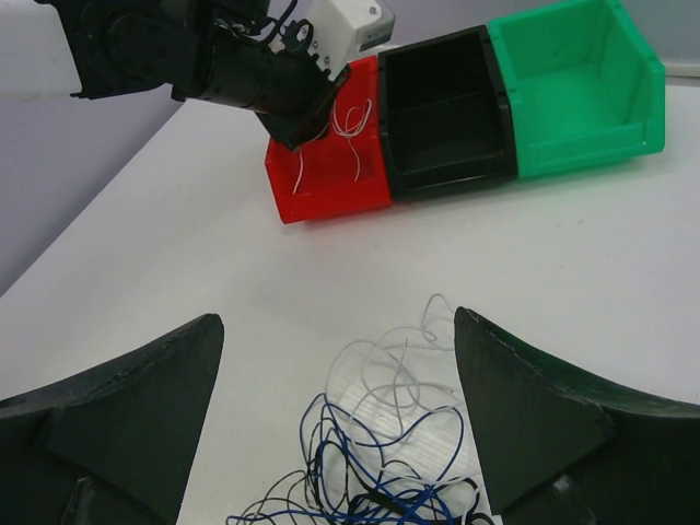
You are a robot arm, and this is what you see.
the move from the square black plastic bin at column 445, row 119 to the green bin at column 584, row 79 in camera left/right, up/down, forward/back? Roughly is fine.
Right 15 centimetres; up 3 centimetres; back 4 centimetres
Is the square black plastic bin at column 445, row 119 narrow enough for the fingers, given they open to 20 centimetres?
Yes
